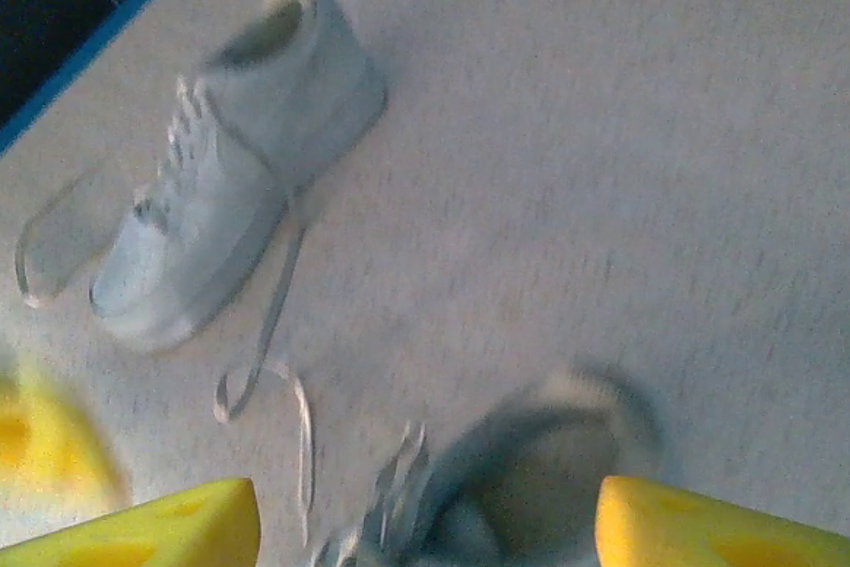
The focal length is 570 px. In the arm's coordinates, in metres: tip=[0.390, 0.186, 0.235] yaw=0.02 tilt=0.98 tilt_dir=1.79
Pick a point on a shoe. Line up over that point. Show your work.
Shoe: pixel (291, 94)
Where the gripper would land: (531, 556)
Error right in the image: about -0.131 m
Error up in the image: about 0.283 m
Image right, in the arm's axes = (cos(yaw), sin(yaw)) = (cos(0.02), sin(0.02)) = (1.000, 0.020)
Image up, in the arm's axes = (-sin(yaw), cos(yaw)) = (-0.020, 1.000)
Move = error right * image right + error up * image up = -0.131 * (1.000, 0.020) + 0.283 * (-0.020, 1.000) = (-0.137, 0.280) m
New position = tip + move = (0.390, 0.186) + (-0.137, 0.280) = (0.253, 0.466) m
Distance to move = sqrt((-0.137)^2 + 0.280^2) = 0.312 m
Lined up before moving (within 0.02 m)? 0.312 >= 0.02, so no
